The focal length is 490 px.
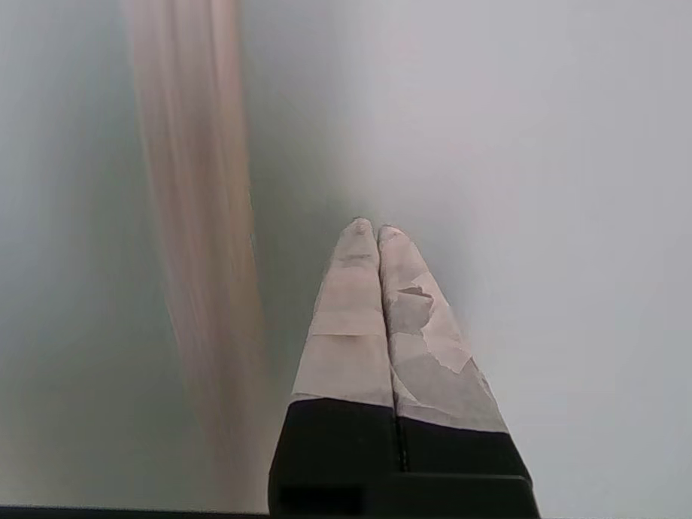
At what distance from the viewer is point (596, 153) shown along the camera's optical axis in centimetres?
14.5

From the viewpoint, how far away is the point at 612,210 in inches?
5.99

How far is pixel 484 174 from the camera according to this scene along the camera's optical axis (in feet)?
0.466

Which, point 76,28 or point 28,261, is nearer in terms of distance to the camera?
point 76,28

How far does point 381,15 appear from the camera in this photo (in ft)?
0.407

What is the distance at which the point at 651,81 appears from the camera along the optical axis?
13.8 cm

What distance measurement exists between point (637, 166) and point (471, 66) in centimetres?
6.2

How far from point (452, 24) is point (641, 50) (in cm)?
5.4

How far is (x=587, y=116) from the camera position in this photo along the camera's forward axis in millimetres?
140

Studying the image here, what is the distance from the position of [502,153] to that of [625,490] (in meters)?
0.172

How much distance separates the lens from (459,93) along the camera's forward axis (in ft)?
0.435

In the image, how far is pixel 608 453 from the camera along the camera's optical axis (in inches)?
8.12

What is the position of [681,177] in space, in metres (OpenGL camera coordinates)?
(0.103, 0.025, -0.151)

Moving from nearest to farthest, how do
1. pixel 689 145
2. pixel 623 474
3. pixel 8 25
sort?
pixel 8 25 → pixel 689 145 → pixel 623 474

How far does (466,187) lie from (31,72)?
0.424 ft

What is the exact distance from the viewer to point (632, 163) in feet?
0.487

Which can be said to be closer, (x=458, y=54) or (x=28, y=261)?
(x=458, y=54)

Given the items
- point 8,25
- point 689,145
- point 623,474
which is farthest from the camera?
point 623,474

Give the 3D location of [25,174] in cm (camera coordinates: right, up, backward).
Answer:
(-9.6, 2.6, -14.1)

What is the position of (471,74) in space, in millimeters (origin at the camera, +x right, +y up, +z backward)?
(34, 49, -131)

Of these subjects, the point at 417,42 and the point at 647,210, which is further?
the point at 647,210

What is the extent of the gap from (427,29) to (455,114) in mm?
23
